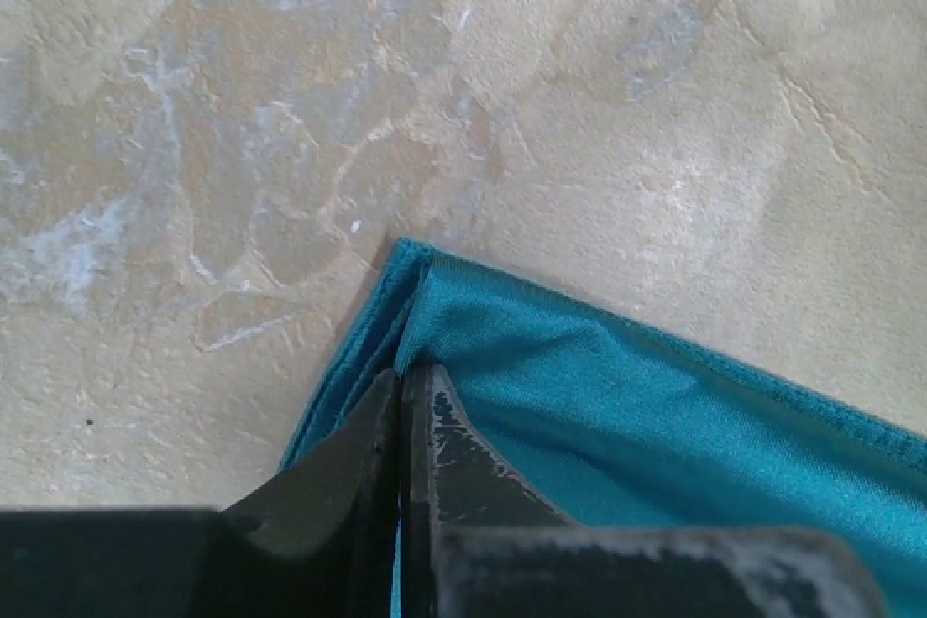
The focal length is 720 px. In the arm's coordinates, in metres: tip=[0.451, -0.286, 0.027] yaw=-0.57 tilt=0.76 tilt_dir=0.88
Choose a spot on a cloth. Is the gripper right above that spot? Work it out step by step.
Cloth: pixel (662, 437)
Where the gripper would land: (411, 369)
Gap right in the image ≈ 0.057 m
Gap up in the image ≈ -0.016 m
Image right, in the arm's axes = (cos(yaw), sin(yaw)) = (cos(-0.57), sin(-0.57)) = (0.842, -0.540)
Image up, in the arm's axes = (-sin(yaw), cos(yaw)) = (0.540, 0.842)
Move = gap right × image right + gap up × image up = 0.057 × (0.842, -0.540) + (-0.016) × (0.540, 0.842) = (0.039, -0.044) m
New position = tip + move = (0.451, -0.286) + (0.039, -0.044) = (0.490, -0.330) m
Length of the move = √(0.039² + (-0.044)²) = 0.059 m
Lined up (within 0.02 m)? 0.059 ≥ 0.02, so no
